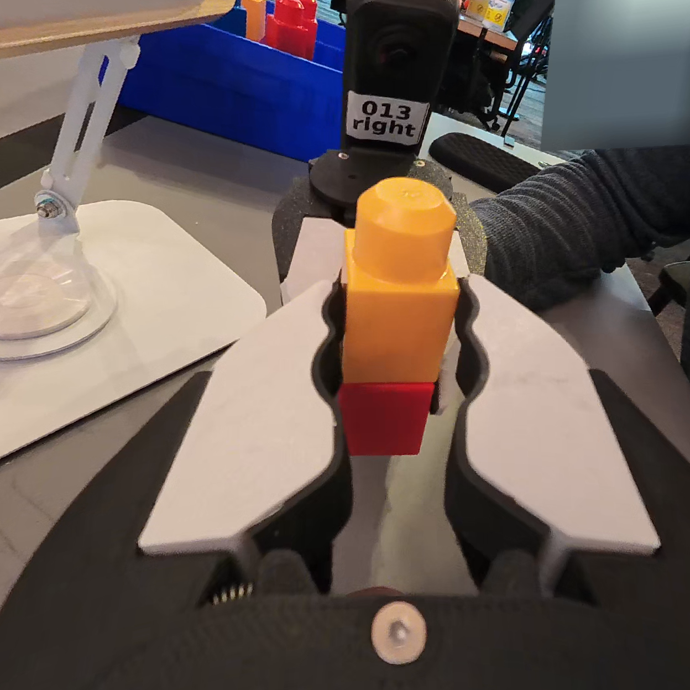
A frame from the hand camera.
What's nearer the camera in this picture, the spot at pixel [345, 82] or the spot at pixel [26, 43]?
The spot at pixel [26, 43].
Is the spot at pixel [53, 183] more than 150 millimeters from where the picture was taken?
Yes.
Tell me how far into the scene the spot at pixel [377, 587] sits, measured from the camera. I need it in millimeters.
207 millimeters.
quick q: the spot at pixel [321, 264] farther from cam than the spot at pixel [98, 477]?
Yes.
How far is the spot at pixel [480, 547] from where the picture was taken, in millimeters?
73 millimeters.
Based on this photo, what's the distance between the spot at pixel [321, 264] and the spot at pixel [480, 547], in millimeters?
134 millimeters.
